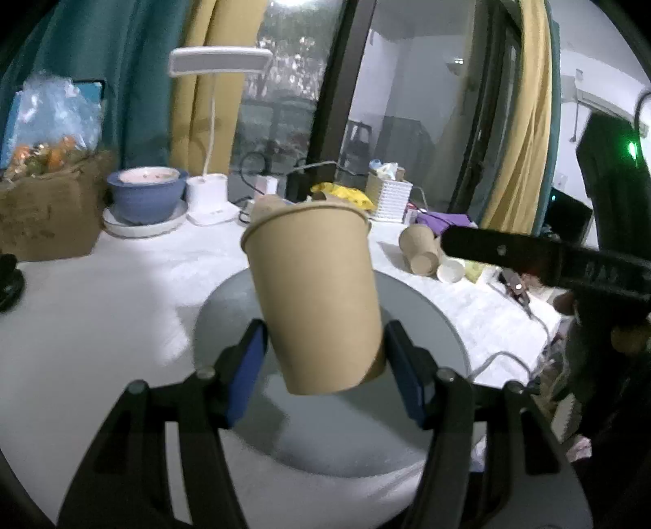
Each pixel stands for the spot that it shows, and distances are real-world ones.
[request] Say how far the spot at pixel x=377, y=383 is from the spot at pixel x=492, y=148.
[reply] 144.6 centimetres.
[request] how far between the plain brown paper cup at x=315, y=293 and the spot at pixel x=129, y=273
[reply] 30.0 centimetres.
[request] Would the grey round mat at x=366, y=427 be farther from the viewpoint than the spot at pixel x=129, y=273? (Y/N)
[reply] N.
